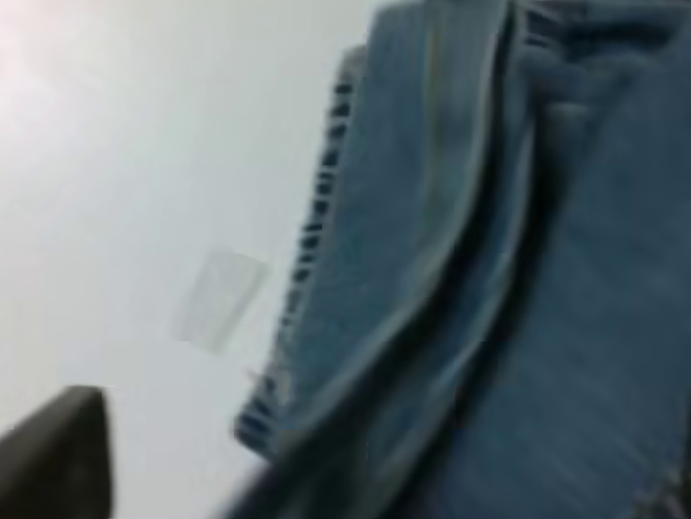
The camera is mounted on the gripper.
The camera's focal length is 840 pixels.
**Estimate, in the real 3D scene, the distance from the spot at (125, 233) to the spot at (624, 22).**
0.141 m

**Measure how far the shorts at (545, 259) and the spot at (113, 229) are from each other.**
0.116 m

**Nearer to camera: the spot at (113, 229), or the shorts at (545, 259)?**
The shorts at (545, 259)

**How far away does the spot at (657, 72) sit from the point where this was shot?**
0.191 m

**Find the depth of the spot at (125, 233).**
0.232 m

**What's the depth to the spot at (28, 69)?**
0.230 m

